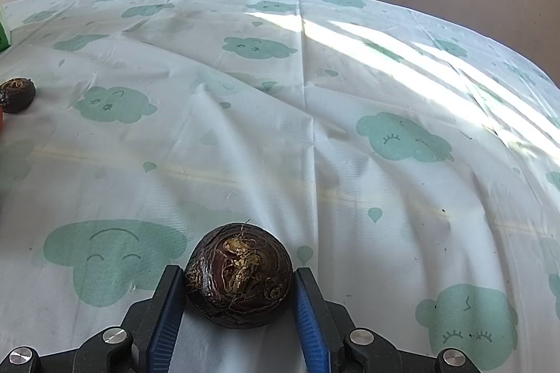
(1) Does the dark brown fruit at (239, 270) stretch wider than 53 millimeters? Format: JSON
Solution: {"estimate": false}
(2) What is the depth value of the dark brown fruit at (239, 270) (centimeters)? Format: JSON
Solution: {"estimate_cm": 10.5}
